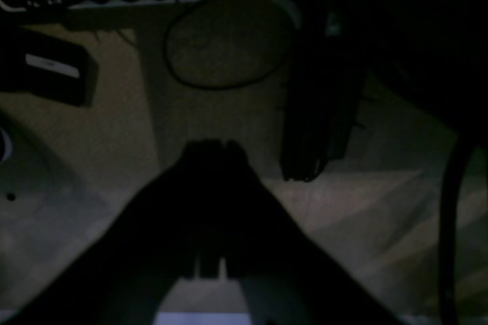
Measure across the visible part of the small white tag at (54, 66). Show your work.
Physical span ≈ 9.8 cm
Endpoints: (26, 58), (79, 73)
Apparent span = √((79 − 26)² + (73 − 58)²) = 55 px
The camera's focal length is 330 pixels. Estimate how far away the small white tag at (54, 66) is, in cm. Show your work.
Depth = focal length × physical span / apparent span = 330 × 9.8 / 55 = 58.8 cm
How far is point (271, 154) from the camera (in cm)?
74.3
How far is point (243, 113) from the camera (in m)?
0.68
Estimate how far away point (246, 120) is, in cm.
69.3
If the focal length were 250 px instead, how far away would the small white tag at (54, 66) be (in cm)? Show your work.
Depth = focal length × physical span / apparent span = 250 × 9.8 / 55 = 44.5 cm
